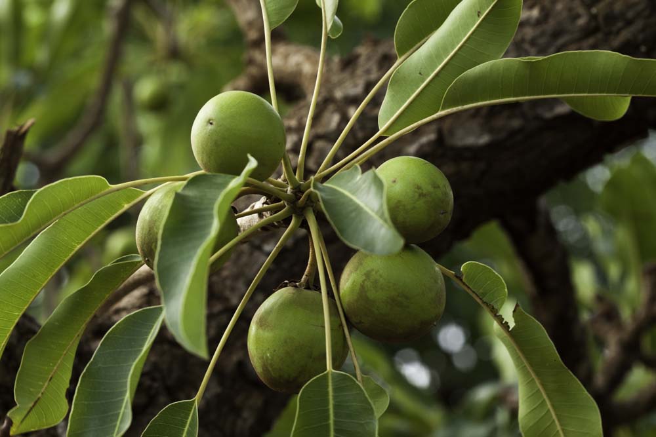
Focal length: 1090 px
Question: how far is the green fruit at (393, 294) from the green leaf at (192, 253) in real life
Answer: 4.6 in.

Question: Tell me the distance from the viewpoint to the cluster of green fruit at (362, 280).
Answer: 21.1 in.

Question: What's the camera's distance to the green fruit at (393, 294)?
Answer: 20.8 in.

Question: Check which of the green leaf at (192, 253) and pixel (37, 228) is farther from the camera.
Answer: Pixel (37, 228).

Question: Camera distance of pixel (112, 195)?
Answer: 22.0 in.

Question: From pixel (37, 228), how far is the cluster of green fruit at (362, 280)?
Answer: 6.4 in.

